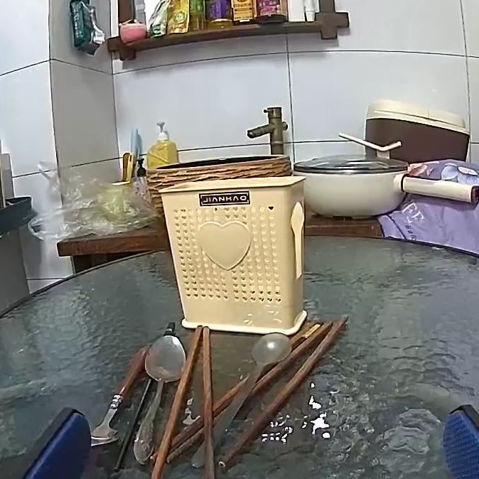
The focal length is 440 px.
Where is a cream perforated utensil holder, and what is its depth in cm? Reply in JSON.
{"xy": [241, 254], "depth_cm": 43.6}
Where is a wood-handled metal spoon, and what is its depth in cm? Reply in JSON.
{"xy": [116, 404], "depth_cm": 33.4}
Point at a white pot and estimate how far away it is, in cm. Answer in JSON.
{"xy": [354, 187], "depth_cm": 94.0}
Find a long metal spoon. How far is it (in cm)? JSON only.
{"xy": [163, 368], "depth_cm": 38.3}
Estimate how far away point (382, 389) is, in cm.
34.8
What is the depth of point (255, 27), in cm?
115.7
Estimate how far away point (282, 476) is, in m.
0.261
